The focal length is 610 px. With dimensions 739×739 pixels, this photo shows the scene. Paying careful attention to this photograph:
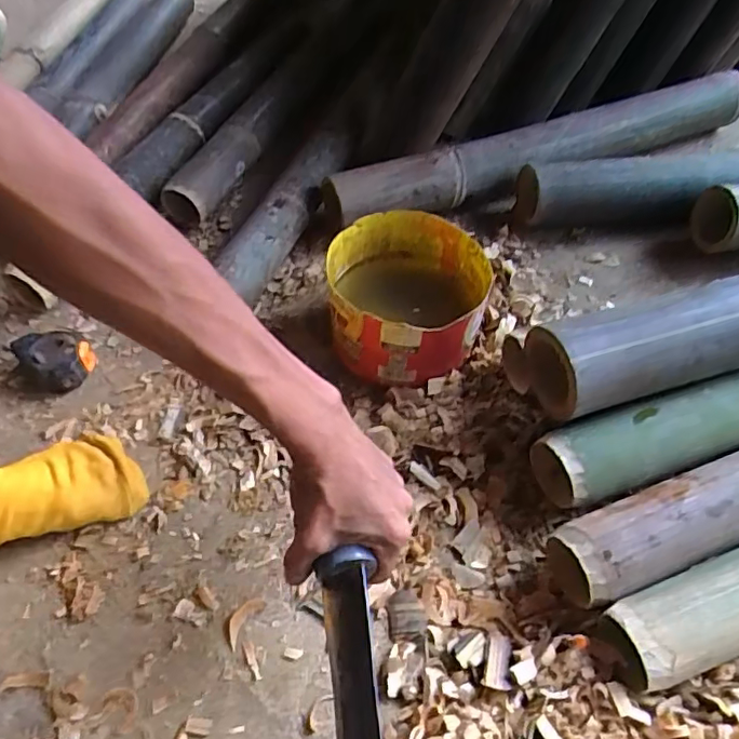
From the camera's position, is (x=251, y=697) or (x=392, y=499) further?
(x=251, y=697)

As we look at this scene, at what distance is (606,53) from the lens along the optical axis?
0.73m

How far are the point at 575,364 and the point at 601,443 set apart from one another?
0.07 metres

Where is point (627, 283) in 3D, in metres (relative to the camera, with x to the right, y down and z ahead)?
(0.279, -0.093, 0.661)

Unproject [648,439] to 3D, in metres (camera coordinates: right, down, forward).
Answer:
(0.219, 0.055, 0.481)

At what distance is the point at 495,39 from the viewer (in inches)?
25.78

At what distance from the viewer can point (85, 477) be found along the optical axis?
1.685ft

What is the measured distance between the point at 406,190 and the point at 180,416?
348mm

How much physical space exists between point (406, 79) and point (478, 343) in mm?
318

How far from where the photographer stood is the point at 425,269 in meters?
0.63

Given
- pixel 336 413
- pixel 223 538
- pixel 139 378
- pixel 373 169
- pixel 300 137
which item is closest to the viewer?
pixel 336 413

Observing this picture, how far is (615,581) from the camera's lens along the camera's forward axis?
42.5 cm

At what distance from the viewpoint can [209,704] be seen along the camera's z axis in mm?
433

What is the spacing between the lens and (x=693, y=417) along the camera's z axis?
490 mm

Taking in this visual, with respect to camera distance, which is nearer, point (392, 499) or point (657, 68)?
point (392, 499)

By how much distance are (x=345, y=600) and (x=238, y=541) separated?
16.1 centimetres

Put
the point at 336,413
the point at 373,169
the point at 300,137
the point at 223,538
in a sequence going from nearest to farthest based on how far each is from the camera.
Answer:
the point at 336,413, the point at 223,538, the point at 373,169, the point at 300,137

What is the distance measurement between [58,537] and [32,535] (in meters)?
0.02

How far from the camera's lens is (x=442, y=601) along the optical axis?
47.2 cm

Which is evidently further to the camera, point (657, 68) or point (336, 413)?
point (657, 68)

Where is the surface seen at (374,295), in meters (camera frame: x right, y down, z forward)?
(0.005, -0.079, 0.652)

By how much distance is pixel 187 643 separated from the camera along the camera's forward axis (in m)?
0.46

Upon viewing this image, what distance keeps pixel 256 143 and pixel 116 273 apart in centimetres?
54.8
